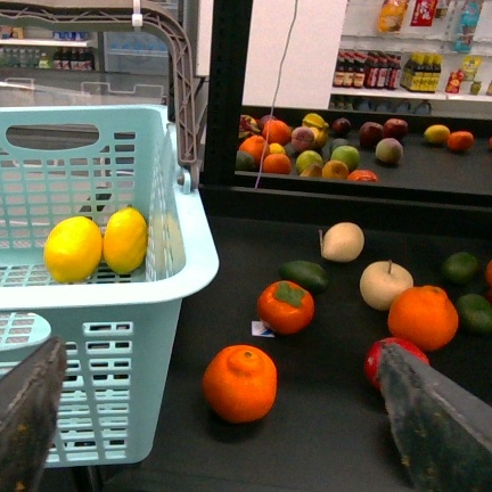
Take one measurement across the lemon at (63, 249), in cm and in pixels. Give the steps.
Physical span: about 6.4 cm
Opposite edges: (44, 249), (101, 249)
Span in the image = 101 - 44 = 57 px
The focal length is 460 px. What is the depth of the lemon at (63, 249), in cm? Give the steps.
Distance = focal length * physical span / span in the image = 460 * 6.4 / 57 = 51.6 cm
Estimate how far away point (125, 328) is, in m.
0.253
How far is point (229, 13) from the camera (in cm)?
87.5
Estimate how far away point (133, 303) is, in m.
0.211
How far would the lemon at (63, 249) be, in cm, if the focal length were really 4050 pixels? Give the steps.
Distance = focal length * physical span / span in the image = 4050 * 6.4 / 57 = 454.7 cm
